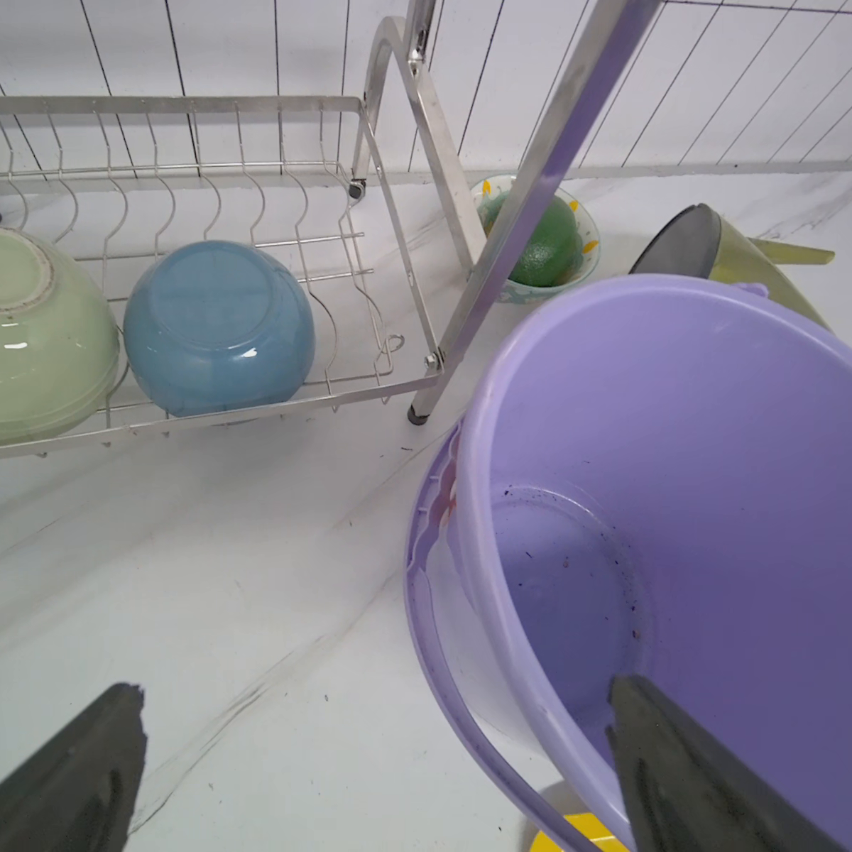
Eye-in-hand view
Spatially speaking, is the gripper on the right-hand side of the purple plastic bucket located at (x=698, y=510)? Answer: no
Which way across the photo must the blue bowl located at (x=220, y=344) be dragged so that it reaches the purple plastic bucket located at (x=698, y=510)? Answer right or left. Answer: right
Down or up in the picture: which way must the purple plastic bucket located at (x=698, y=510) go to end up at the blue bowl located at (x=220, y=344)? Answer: up
